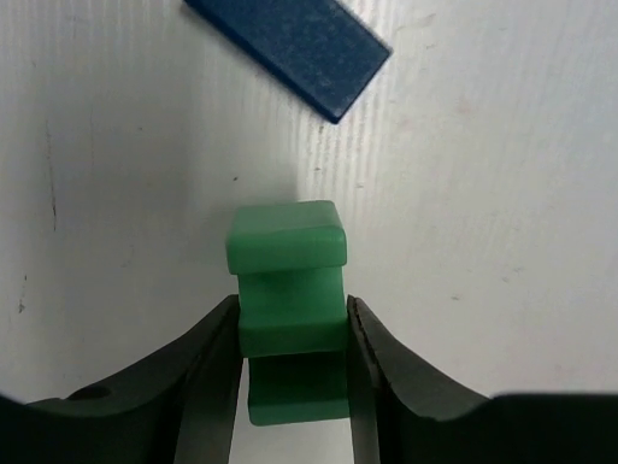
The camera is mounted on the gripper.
direct distance the surface at 370,225–the surface at 408,211	1.6 centimetres.
direct distance the surface at 547,92–the surface at 496,310	9.0 centimetres.
direct distance the surface at 268,170–the surface at 390,111	4.9 centimetres.
distance from camera to the surface at 390,111	17.0 centimetres.
distance from camera to the surface at 408,211	18.3 centimetres.
distance from camera to the surface at 268,170	17.1 centimetres.
nearer the camera, the surface at 496,310 or the surface at 547,92	The surface at 547,92.
